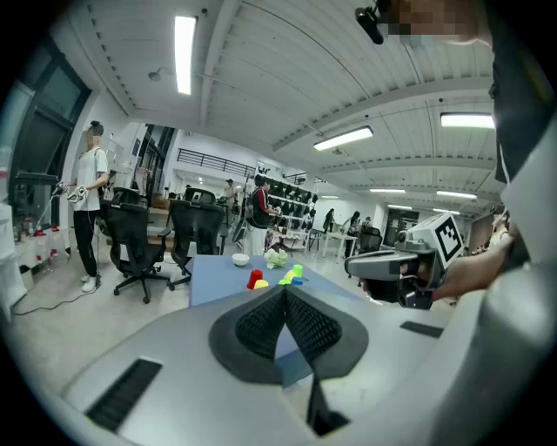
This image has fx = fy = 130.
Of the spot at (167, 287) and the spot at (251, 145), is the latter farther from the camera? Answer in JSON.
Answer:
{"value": true}
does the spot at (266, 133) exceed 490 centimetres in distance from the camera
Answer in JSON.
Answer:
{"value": false}
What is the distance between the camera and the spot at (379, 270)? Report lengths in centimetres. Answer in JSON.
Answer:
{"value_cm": 14}
